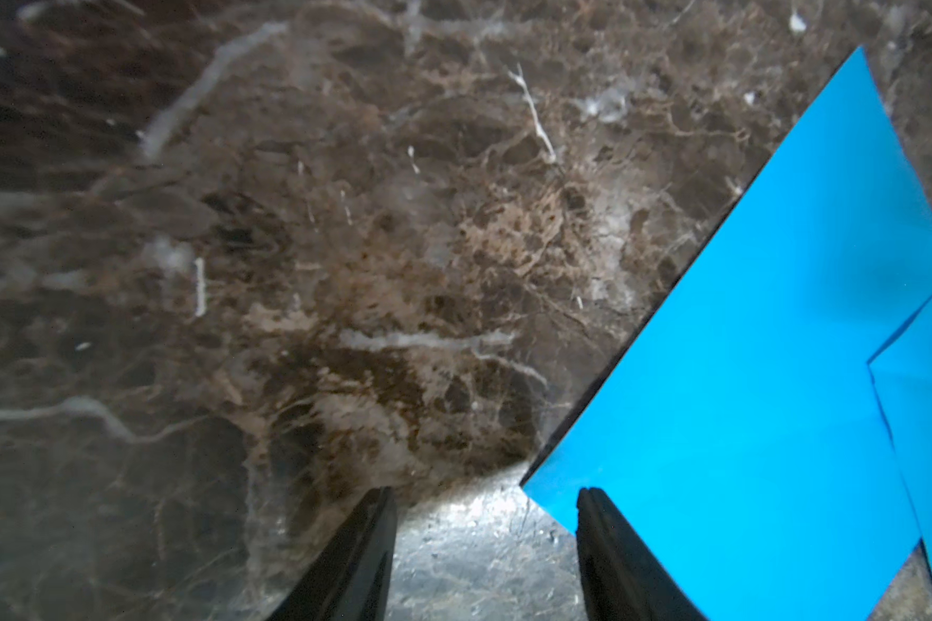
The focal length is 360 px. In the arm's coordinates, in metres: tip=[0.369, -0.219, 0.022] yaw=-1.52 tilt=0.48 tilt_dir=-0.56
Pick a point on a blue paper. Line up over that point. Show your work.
Blue paper: pixel (729, 437)
Going straight down, the gripper lands at: (474, 482)
Error right in the image ≈ 0.098 m
Error up in the image ≈ 0.002 m
Image right, in the arm's axes = (cos(yaw), sin(yaw)) = (cos(-1.52), sin(-1.52)) = (0.051, -0.999)
Image up, in the arm's axes = (-sin(yaw), cos(yaw)) = (0.999, 0.051)
Move = error right × image right + error up × image up = 0.098 × (0.051, -0.999) + 0.002 × (0.999, 0.051) = (0.007, -0.098) m
Goal = tip + move = (0.369, -0.219) + (0.007, -0.098) = (0.376, -0.317) m
Length of the move = √(0.007² + (-0.098)²) = 0.098 m
Already lined up (within 0.02 m)? 0.098 ≥ 0.02, so no
